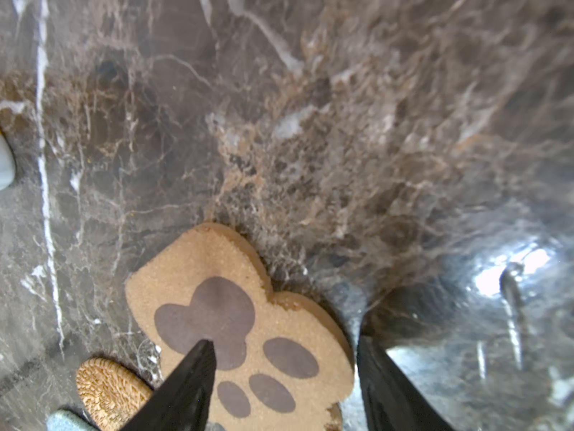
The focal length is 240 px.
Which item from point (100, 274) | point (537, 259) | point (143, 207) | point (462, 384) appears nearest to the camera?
point (537, 259)

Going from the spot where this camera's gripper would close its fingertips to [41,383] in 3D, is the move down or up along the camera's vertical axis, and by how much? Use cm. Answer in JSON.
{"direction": "down", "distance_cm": 10.6}

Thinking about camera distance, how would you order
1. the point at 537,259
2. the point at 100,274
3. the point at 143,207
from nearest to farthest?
the point at 537,259, the point at 143,207, the point at 100,274

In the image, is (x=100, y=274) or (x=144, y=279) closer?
(x=144, y=279)

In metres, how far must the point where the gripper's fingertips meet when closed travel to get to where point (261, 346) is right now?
0.018

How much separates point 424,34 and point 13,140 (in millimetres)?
199

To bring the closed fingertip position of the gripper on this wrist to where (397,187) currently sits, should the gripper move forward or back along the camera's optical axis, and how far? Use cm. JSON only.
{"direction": "back", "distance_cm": 2.1}

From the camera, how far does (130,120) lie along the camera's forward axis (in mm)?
101

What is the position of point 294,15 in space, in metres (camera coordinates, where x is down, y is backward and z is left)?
(-0.054, -0.069, -0.002)

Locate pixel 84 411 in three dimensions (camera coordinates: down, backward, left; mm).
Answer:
(172, -228, 191)

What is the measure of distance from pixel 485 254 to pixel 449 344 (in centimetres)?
3.4

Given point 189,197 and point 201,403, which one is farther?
point 189,197

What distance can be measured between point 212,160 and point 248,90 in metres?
0.028

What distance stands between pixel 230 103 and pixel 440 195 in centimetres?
7.3

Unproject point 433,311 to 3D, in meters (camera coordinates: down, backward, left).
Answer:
(0.031, -0.084, -0.050)

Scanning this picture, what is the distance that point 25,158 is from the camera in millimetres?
133

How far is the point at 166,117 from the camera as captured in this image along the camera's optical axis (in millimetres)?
95

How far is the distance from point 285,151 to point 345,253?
40mm

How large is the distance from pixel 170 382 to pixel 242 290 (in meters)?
0.039

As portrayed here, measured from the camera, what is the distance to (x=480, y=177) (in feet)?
0.219

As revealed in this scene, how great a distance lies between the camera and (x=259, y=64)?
7.7cm

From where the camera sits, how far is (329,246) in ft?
0.291

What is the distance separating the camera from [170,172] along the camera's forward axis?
0.103 meters

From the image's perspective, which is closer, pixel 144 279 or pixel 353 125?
pixel 353 125

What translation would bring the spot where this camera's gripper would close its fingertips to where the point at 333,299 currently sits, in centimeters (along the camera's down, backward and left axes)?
(-1.9, 0.0, -1.8)

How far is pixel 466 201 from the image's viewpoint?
0.229ft

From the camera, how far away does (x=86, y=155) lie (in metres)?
0.116
